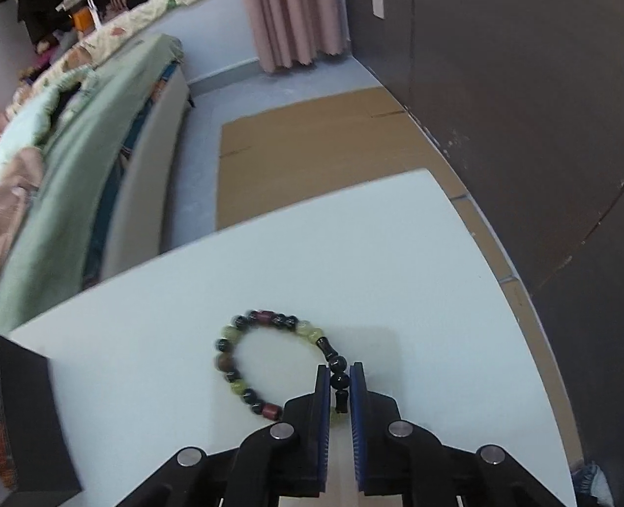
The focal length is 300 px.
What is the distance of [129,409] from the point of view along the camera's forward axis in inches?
5.55

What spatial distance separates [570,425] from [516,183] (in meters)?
0.55

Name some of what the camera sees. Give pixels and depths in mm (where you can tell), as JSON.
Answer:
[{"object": "white table", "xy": [386, 262], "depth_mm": 158}, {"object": "box", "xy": [18, 439]}]

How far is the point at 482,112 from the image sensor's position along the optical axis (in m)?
0.57

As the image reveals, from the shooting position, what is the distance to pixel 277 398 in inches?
5.18

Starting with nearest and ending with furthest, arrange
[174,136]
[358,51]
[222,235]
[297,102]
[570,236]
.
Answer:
[222,235]
[570,236]
[174,136]
[297,102]
[358,51]

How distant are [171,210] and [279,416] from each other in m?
0.94

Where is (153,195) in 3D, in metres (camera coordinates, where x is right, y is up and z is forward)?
(-0.427, 0.166, 0.727)

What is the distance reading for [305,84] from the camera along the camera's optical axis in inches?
48.45

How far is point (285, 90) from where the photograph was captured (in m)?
1.22

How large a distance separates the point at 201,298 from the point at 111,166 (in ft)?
1.93

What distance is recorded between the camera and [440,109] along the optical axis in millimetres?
753

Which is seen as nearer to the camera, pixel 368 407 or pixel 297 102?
pixel 368 407

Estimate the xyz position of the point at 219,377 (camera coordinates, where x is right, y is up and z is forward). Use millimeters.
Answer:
(-49, -63, 143)

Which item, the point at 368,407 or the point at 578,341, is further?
the point at 578,341

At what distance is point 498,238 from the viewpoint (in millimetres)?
646

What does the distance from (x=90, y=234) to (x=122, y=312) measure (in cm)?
37.3

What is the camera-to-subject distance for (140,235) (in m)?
0.61
